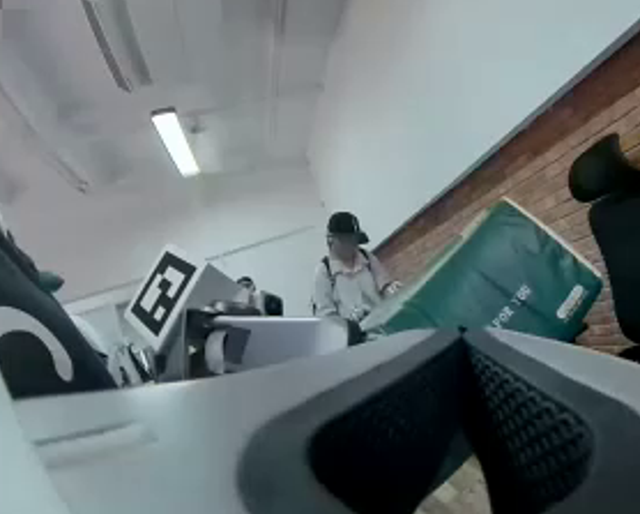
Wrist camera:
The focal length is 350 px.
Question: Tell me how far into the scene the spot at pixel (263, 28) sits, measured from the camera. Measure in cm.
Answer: 219.0 cm from the camera.

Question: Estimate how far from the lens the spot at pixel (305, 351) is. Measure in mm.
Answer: Depth: 179 mm.

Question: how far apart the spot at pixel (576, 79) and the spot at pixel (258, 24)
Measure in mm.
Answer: I get 2131 mm.

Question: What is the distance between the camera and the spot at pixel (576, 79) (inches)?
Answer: It's 29.5 in away.

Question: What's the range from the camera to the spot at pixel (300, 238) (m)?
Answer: 4.089 m.

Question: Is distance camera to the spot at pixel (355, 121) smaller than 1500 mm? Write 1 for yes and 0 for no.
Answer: 0

